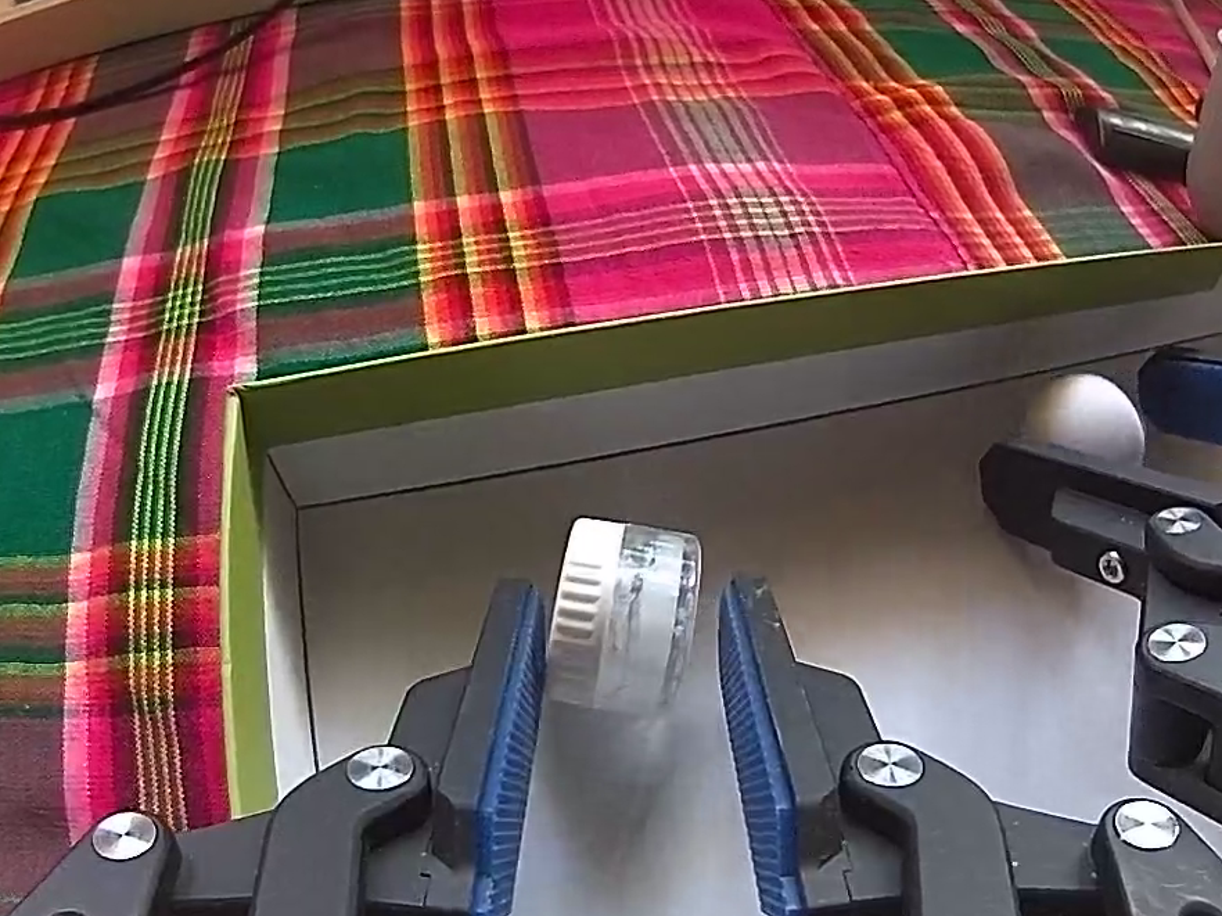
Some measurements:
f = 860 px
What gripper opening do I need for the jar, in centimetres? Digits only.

1.9

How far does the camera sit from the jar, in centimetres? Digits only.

10.9

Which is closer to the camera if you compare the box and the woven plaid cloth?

box

